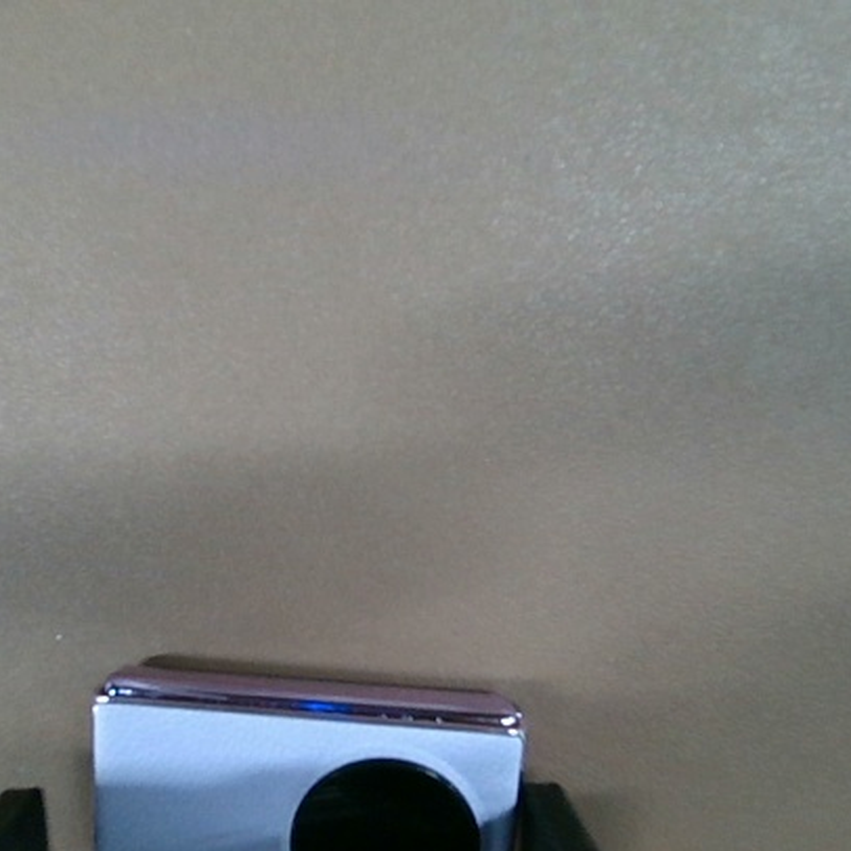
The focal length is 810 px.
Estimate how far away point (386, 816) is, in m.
0.13
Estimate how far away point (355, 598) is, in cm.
14.7
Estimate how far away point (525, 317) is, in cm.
13.7
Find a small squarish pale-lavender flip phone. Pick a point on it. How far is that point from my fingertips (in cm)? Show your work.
Where the fingertips would meet: at (285, 801), depth ≈ 16.4 cm
Small squarish pale-lavender flip phone: at (307, 826), depth ≈ 13.3 cm
Ahead = object depth − fingertip depth = 13.3 − 16.4 = -3.1 cm
Right of the fingertips ≈ 0.6 cm
Down from the fingertips ≈ -0.7 cm
Straight-line distance = √(ahead² + right² + down²) = √((-3.1)² + 0.6² + (-0.7)²) = 3.2 cm
